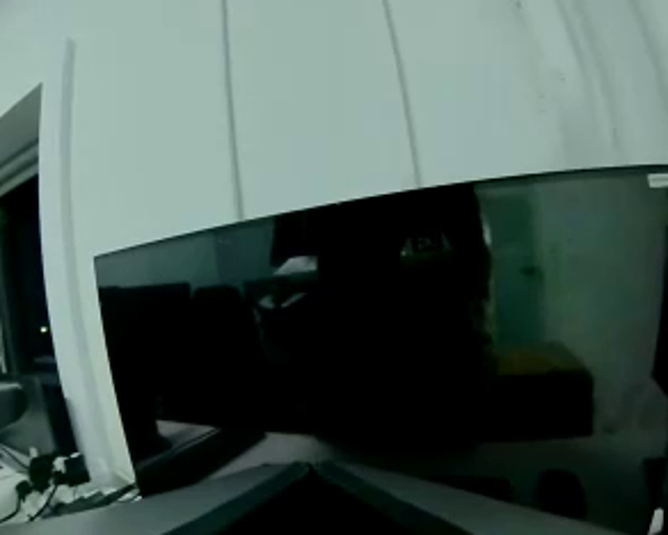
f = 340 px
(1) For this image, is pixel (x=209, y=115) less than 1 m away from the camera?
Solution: yes
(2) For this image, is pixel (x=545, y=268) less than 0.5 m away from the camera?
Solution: yes
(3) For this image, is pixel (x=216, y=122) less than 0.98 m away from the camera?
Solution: yes
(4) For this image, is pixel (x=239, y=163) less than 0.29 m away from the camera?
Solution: no
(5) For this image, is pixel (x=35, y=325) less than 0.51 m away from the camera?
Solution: no
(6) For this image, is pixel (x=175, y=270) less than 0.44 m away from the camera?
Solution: yes
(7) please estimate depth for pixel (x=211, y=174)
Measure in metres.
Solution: 0.590 m
